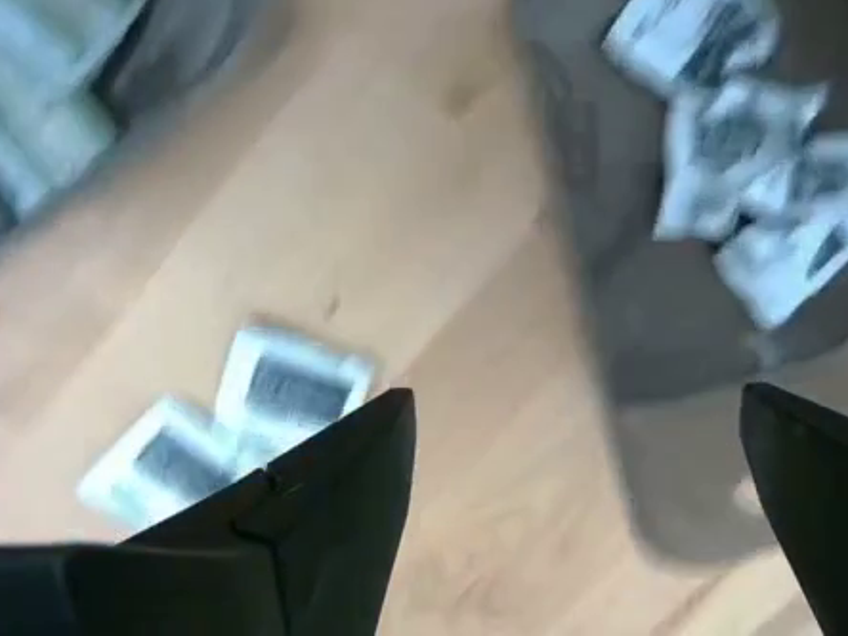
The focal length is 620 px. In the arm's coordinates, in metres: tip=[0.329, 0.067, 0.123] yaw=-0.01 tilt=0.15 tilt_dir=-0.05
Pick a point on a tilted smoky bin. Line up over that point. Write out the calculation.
Tilted smoky bin: at (675, 312)
Going straight down, the gripper lands at: (492, 232)
Gap right in the image ≈ 0.072 m
Gap up in the image ≈ -0.035 m
Image right, in the arm's axes = (cos(yaw), sin(yaw)) = (cos(-0.01), sin(-0.01)) = (1.000, -0.010)
Image up, in the arm's axes = (-sin(yaw), cos(yaw)) = (0.010, 1.000)
Move = gap right · image right + gap up · image up = 0.072 · (1.000, -0.010) + (-0.035) · (0.010, 1.000) = (0.072, -0.036) m
Goal = tip + move = (0.329, 0.067) + (0.072, -0.036) = (0.401, 0.031) m
Length of the move = √(0.072² + (-0.036)²) = 0.080 m
Lined up before moving (within 0.02 m)? 0.080 ≥ 0.02, so no
